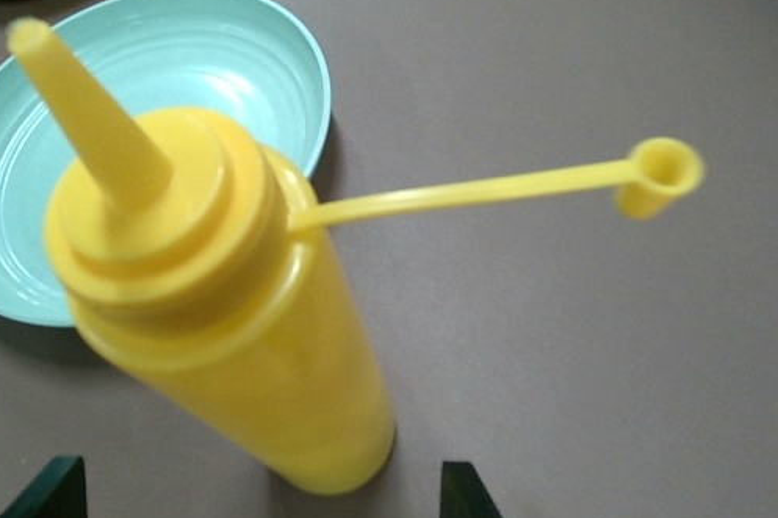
Are my finger tips less than 0.05 metres off from the yellow squeeze bottle at pixel (216, 305)?
a. No b. Yes
a. No
I need the approach-axis distance from the fingertips to the mint green plate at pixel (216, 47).
a. 0.178 metres b. 0.117 metres c. 0.076 metres d. 0.273 metres
a. 0.178 metres
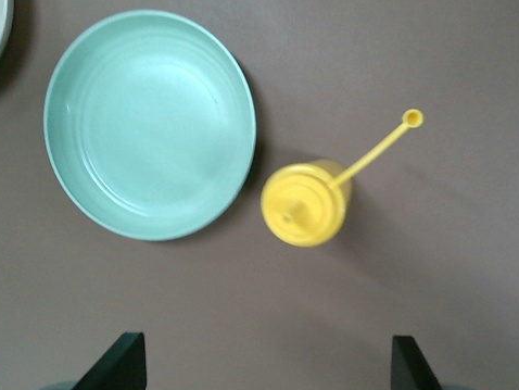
Are my finger tips less than 0.1 metres off from the mint green plate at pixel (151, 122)?
a. Yes b. No
b. No
